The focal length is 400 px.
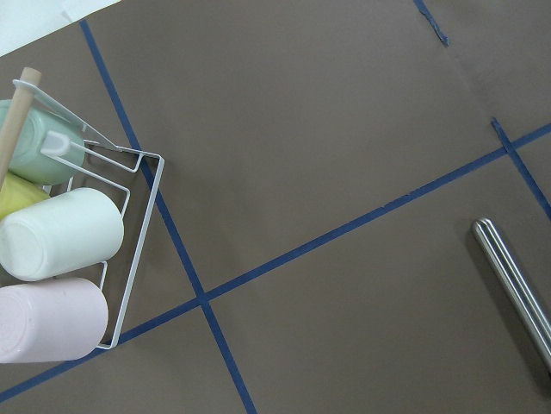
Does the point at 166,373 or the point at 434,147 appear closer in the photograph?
the point at 166,373

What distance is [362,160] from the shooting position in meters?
0.48

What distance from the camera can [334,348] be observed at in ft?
1.45

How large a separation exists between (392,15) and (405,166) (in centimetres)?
19.7

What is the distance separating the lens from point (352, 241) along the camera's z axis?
1.518 ft

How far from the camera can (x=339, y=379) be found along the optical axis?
43.8 cm

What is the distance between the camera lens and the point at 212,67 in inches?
19.98

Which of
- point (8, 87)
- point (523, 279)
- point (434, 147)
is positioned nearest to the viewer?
point (523, 279)

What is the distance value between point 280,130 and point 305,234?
13.0cm

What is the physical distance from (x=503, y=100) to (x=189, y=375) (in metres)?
0.49

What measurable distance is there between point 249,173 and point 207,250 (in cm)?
10.3

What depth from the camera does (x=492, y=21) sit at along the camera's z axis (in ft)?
1.64

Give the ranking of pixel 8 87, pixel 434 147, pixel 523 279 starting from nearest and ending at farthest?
pixel 523 279
pixel 434 147
pixel 8 87

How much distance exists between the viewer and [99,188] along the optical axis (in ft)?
1.59

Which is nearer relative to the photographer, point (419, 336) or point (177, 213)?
point (419, 336)

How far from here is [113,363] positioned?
1.480 feet

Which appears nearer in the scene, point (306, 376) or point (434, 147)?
point (306, 376)

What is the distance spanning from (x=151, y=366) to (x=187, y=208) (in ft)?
0.60

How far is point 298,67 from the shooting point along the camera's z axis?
50.2cm

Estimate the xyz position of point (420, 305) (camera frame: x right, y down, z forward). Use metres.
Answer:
(0.161, 0.107, 0.447)

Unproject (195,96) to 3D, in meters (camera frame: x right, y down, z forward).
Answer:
(-0.101, -0.142, 0.502)

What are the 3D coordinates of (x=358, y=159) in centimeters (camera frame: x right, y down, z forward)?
(9.9, -5.9, 47.8)

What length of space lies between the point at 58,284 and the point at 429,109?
0.44m
